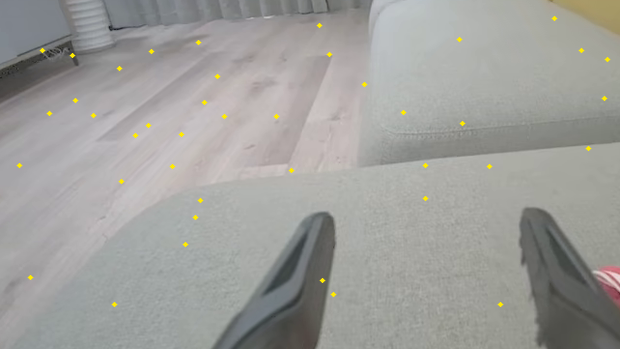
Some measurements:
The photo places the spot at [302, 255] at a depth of 0.09 m.
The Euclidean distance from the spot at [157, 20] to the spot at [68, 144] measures 2.40 m.
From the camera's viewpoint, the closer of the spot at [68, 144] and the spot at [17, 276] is the spot at [17, 276].
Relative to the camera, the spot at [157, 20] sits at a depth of 3.97 m.
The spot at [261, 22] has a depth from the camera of 3.56 m.
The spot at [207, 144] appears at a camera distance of 1.63 m.
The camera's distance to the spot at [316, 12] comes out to 3.70 m.
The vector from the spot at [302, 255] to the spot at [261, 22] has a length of 3.66 m.
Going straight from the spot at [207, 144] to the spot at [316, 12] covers 2.39 m.
